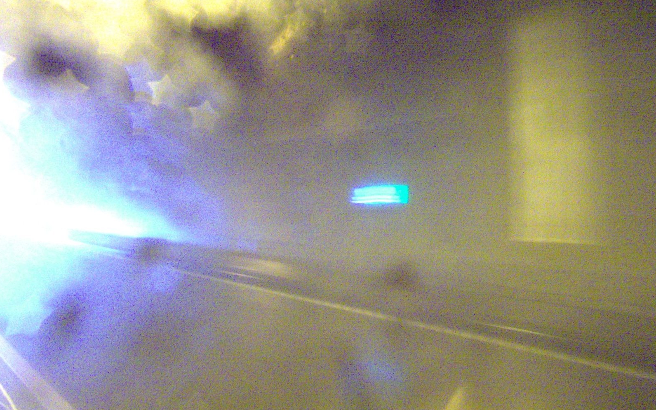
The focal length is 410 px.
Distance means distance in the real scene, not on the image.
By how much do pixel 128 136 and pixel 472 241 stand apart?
40.5 feet

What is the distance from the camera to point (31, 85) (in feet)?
42.9

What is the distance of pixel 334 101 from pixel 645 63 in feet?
15.5

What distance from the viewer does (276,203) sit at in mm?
9118

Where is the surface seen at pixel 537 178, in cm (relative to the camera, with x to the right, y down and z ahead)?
(284, -35, 555)

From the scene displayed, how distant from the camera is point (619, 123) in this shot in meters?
4.92

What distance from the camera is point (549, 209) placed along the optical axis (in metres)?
5.45

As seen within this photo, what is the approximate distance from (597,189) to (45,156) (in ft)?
81.1

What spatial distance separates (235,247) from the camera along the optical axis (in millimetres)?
9944

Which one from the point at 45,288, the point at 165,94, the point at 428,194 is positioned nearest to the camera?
the point at 428,194

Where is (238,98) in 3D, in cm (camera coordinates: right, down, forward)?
(-209, -243, 959)

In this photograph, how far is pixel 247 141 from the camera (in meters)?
9.69

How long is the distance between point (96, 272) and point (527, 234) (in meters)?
8.19

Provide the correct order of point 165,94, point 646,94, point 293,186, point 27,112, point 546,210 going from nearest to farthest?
1. point 646,94
2. point 546,210
3. point 293,186
4. point 165,94
5. point 27,112

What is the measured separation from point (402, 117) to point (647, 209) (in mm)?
3572

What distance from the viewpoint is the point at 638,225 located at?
481cm

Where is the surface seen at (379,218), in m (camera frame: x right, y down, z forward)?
(0.90, 0.23, 7.25)

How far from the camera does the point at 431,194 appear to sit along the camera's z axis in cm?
664

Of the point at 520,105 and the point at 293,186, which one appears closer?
the point at 520,105

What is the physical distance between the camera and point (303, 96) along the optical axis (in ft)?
27.1

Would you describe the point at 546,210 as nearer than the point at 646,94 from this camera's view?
No

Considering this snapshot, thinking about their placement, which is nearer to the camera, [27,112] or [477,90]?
[477,90]

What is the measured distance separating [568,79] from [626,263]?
2.31 m
